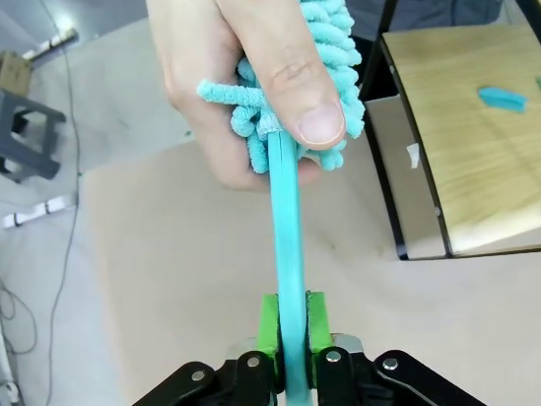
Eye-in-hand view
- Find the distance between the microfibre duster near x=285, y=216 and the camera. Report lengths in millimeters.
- about 123 millimeters
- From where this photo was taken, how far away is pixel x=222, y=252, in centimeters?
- about 42.9 centimeters
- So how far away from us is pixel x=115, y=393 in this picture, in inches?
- about 49.2 inches
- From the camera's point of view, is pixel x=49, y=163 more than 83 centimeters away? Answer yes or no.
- yes
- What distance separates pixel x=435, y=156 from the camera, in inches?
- about 10.3 inches
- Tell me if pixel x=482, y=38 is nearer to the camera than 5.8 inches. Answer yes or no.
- no
